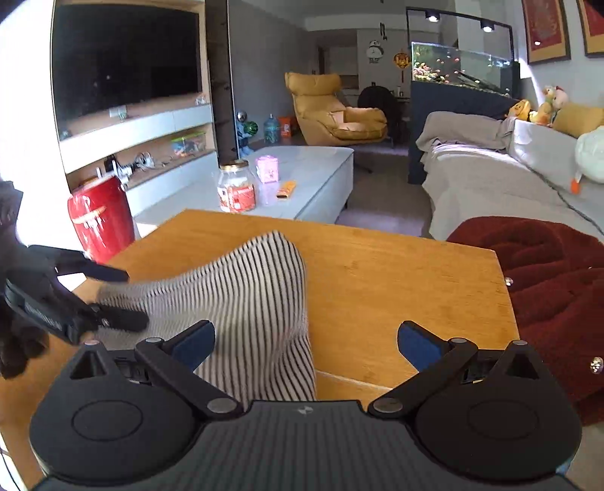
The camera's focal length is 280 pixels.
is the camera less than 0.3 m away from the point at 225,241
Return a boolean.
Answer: False
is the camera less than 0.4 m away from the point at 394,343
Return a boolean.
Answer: True
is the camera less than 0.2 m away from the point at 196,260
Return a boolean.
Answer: False
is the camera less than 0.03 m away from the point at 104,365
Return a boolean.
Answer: False
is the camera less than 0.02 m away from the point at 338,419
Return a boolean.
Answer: False
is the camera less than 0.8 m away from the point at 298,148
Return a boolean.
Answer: False
